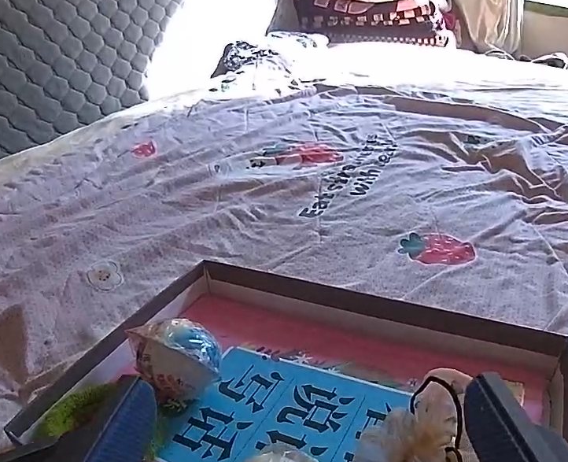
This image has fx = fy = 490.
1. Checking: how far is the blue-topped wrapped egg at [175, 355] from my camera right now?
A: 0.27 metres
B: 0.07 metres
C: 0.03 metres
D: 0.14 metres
A
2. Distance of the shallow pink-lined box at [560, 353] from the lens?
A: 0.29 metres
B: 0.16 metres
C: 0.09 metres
A
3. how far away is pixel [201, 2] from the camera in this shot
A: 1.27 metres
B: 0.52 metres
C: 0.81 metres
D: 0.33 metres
A
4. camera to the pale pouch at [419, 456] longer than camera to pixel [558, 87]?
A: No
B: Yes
A
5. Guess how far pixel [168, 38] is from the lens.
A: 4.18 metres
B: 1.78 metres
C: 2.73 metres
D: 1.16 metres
D
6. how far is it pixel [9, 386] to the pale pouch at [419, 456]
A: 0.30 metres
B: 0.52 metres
A
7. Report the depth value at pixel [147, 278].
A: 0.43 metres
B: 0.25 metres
A
